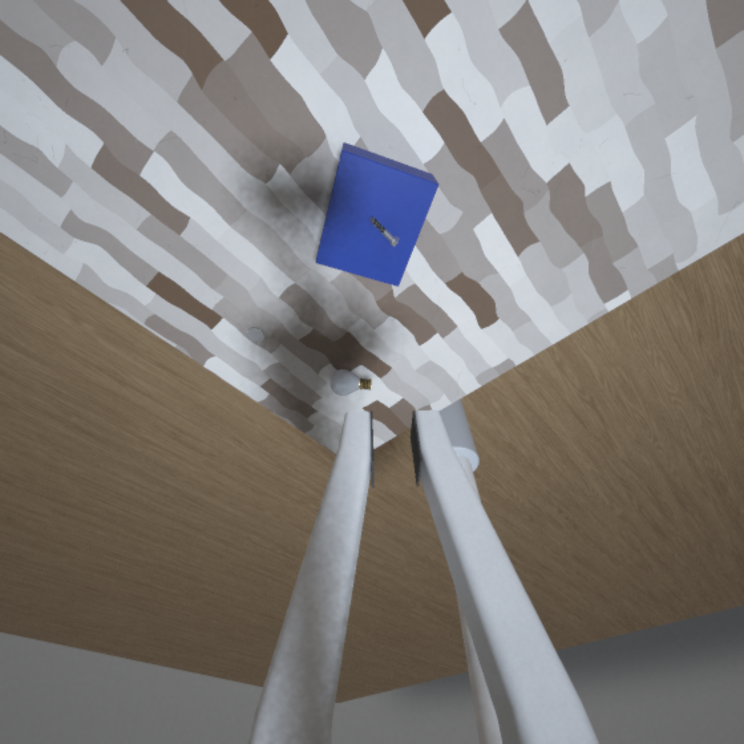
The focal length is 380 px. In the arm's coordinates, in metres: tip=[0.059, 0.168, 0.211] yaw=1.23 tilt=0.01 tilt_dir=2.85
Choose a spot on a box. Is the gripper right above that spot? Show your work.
Box: at (383, 199)
Spot straight below the gripper: (372, 202)
Error right in the picture ~ 0.010 m
Error up in the picture ~ 0.001 m
Picture right, in the arm's axes = (cos(yaw), sin(yaw)) = (cos(1.23), sin(1.23)) = (0.334, 0.942)
Picture up, in the arm's axes = (-sin(yaw), cos(yaw)) = (-0.942, 0.334)
Move = error right * picture right + error up * picture up = 0.010 * (0.334, 0.942) + 0.001 * (-0.942, 0.334) = (0.002, 0.010) m
Goal = tip + move = (0.059, 0.168) + (0.002, 0.010) = (0.061, 0.178) m
Length of the move = sqrt(0.002**2 + 0.010**2) = 0.010 m
Lined up (within 0.02 m)? 0.010 < 0.02, so yes
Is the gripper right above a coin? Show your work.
Coin: at (255, 335)
Spot straight below the gripper: (372, 202)
Error right in the picture ~ -0.146 m
Error up in the picture ~ -0.172 m
Picture right, in the arm's axes = (cos(yaw), sin(yaw)) = (cos(1.23), sin(1.23)) = (0.334, 0.942)
Picture up, in the arm's axes = (-sin(yaw), cos(yaw)) = (-0.942, 0.334)
Move = error right * picture right + error up * picture up = -0.146 * (0.334, 0.942) + (-0.172) * (-0.942, 0.334) = (0.113, -0.195) m
Goal = tip + move = (0.059, 0.168) + (0.113, -0.195) = (0.172, -0.027) m
Length of the move = sqrt(0.113**2 + (-0.195)**2) = 0.225 m
Lined up (within 0.02 m)? 0.225 >= 0.02, so no
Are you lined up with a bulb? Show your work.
Bulb: at (348, 383)
Spot straight below the gripper: (372, 202)
Error right in the picture ~ -0.029 m
Error up in the picture ~ -0.229 m
Picture right, in the arm's axes = (cos(yaw), sin(yaw)) = (cos(1.23), sin(1.23)) = (0.334, 0.942)
Picture up, in the arm's axes = (-sin(yaw), cos(yaw)) = (-0.942, 0.334)
Move = error right * picture right + error up * picture up = -0.029 * (0.334, 0.942) + (-0.229) * (-0.942, 0.334) = (0.206, -0.104) m
Goal = tip + move = (0.059, 0.168) + (0.206, -0.104) = (0.265, 0.064) m
Length of the move = sqrt(0.206**2 + (-0.104)**2) = 0.231 m
Lined up (within 0.02 m)? 0.231 >= 0.02, so no
